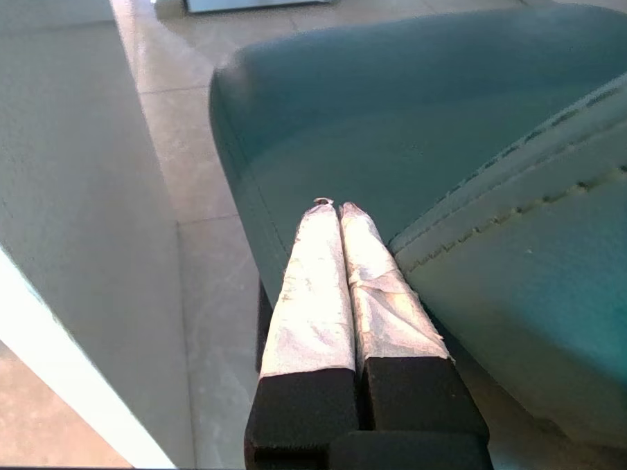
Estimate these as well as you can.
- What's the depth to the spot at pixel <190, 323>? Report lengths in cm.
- 89.3 centimeters
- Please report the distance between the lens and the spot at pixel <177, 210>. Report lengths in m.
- 1.098 meters
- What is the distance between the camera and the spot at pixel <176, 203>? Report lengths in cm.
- 111.2 centimeters
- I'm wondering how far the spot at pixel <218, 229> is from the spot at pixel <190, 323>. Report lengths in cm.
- 25.8 centimeters
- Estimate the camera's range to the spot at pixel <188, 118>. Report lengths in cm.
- 136.1 centimeters
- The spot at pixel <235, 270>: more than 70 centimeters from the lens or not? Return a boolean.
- True
